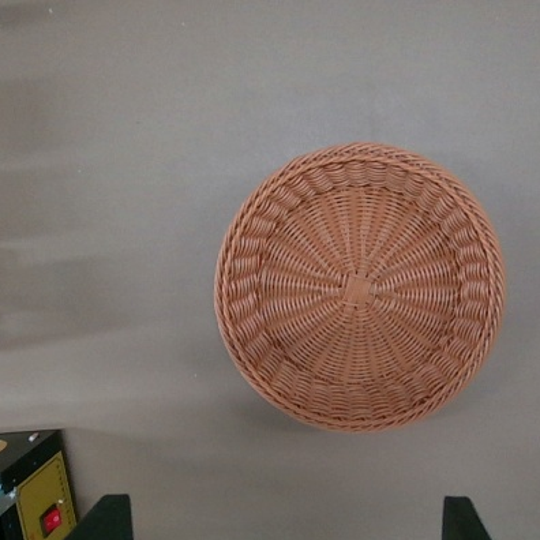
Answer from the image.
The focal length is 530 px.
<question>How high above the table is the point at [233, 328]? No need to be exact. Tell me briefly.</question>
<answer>It's 2 in up.</answer>
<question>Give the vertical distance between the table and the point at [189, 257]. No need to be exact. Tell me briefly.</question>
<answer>Its height is 0 in.</answer>
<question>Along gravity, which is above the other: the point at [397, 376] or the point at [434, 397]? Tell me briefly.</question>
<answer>The point at [434, 397] is higher.</answer>
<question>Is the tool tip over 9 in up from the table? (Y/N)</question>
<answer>Y</answer>
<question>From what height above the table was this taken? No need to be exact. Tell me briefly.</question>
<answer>The camera is at 23 in.</answer>
